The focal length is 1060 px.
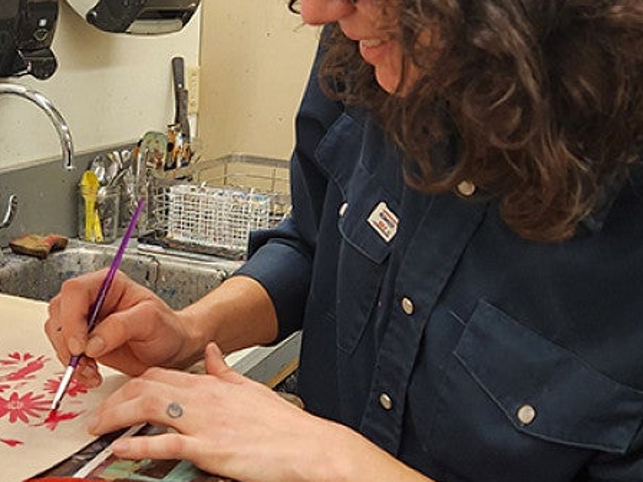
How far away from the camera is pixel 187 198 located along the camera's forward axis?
223cm

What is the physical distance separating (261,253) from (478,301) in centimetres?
34

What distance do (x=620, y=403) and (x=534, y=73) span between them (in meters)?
0.28

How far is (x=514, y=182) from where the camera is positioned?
30.2 inches

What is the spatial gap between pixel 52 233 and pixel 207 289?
425mm

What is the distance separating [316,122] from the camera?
1103 millimetres

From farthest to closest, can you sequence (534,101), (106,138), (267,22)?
1. (267,22)
2. (106,138)
3. (534,101)

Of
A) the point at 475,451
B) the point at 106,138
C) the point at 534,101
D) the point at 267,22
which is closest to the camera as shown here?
the point at 534,101

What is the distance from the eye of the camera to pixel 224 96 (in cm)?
375

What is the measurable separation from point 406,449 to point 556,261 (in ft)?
0.71

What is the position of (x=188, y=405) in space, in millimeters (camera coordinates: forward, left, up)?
(768, 97, -119)

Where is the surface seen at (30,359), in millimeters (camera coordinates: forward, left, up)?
(986, 277, -113)

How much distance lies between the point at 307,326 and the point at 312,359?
0.12 ft

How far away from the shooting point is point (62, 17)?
7.22 feet

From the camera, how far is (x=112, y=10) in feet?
6.87

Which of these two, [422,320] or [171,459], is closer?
[171,459]

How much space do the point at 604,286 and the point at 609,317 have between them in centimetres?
2

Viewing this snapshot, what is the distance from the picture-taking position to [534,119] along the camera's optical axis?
2.32ft

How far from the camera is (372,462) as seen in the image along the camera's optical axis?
75cm

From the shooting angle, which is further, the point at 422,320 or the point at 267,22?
the point at 267,22

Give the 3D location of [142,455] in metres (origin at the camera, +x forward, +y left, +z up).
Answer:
(0.74, 0.13, -0.15)

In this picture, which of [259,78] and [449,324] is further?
[259,78]

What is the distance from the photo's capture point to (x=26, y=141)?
6.98ft
